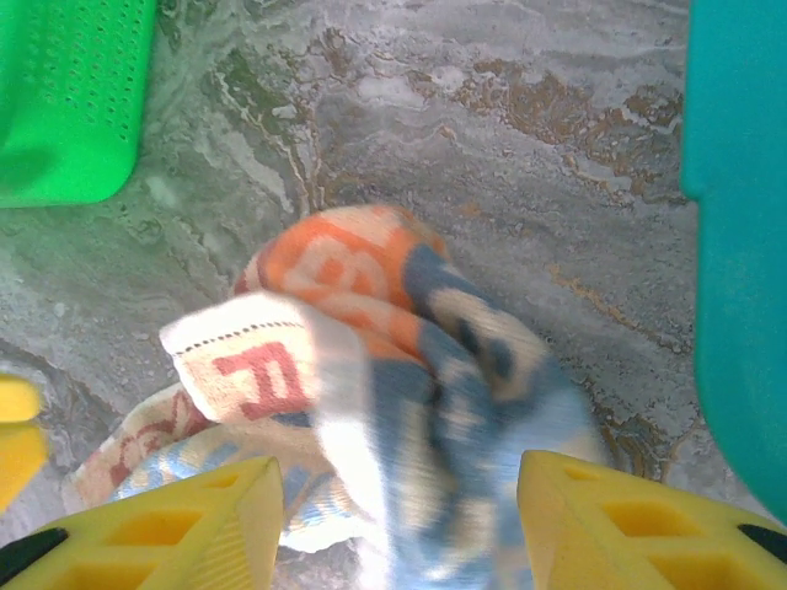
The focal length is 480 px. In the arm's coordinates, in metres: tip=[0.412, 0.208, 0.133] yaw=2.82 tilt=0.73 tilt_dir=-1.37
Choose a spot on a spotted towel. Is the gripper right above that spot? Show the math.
Spotted towel: at (435, 429)
Going straight down, the gripper lands at: (477, 442)
Offset right in the picture ≈ -0.011 m
Offset up in the picture ≈ 0.004 m
Picture right, in the arm's axes = (cos(yaw), sin(yaw)) = (cos(2.82), sin(2.82)) = (-0.949, 0.316)
Picture up, in the arm's axes = (-sin(yaw), cos(yaw)) = (-0.316, -0.949)
Move = offset right × picture right + offset up × picture up = -0.011 × (-0.949, 0.316) + 0.004 × (-0.316, -0.949) = (0.009, -0.007) m
Target = tip + move = (0.412, 0.208) + (0.009, -0.007) = (0.421, 0.201) m
Distance to move = √(0.009² + (-0.007)²) = 0.011 m
Lined up (within 0.02 m)? 0.011 < 0.02, so yes
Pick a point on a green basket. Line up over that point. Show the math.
Green basket: at (75, 55)
Going straight down, the gripper lands at: (477, 442)
Offset right in the picture ≈ -0.202 m
Offset up in the picture ≈ 0.189 m
Picture right, in the arm's axes = (cos(yaw), sin(yaw)) = (cos(2.82), sin(2.82)) = (-0.949, 0.316)
Picture up, in the arm's axes = (-sin(yaw), cos(yaw)) = (-0.316, -0.949)
Move = offset right × picture right + offset up × picture up = -0.202 × (-0.949, 0.316) + 0.189 × (-0.316, -0.949) = (0.132, -0.243) m
Target = tip + move = (0.412, 0.208) + (0.132, -0.243) = (0.544, -0.035) m
Distance to move = √(0.132² + (-0.243)²) = 0.277 m
Already lined up (within 0.02 m)? 0.277 ≥ 0.02, so no
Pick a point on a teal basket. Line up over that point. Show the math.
Teal basket: at (733, 172)
Going straight down, the gripper lands at: (477, 442)
Offset right in the picture ≈ 0.063 m
Offset up in the picture ≈ 0.055 m
Picture right, in the arm's axes = (cos(yaw), sin(yaw)) = (cos(2.82), sin(2.82)) = (-0.949, 0.316)
Picture up, in the arm's axes = (-sin(yaw), cos(yaw)) = (-0.316, -0.949)
Move = offset right × picture right + offset up × picture up = 0.063 × (-0.949, 0.316) + 0.055 × (-0.316, -0.949) = (-0.077, -0.032) m
Target = tip + move = (0.412, 0.208) + (-0.077, -0.032) = (0.335, 0.176) m
Distance to move = √((-0.077)² + (-0.032)²) = 0.083 m
Already lined up (within 0.02 m)? 0.083 ≥ 0.02, so no
